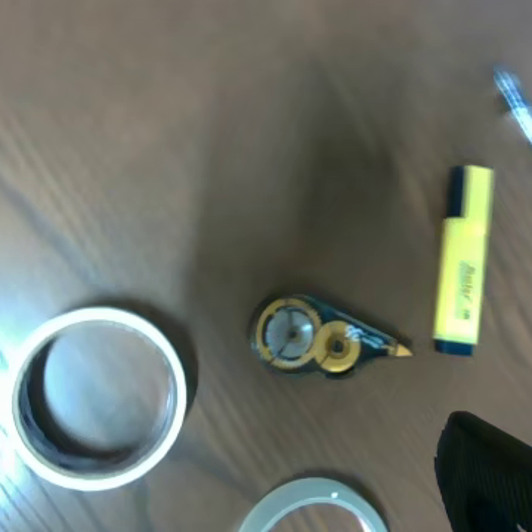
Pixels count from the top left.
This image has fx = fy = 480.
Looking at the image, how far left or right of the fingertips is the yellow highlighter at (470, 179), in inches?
6.2 inches right or so.
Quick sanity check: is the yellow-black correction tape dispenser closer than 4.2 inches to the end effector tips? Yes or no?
no
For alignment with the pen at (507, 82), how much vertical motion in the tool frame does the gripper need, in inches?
Roughly 1.7 inches up.
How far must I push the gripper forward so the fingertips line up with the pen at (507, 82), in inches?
10.5 inches or so.
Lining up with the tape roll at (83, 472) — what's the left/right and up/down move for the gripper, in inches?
Move the gripper 2.6 inches left and 5.3 inches down.
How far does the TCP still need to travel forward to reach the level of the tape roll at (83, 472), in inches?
4.1 inches in the pointing direction.
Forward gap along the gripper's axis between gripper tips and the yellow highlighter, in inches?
8.5 inches from the fingertips.
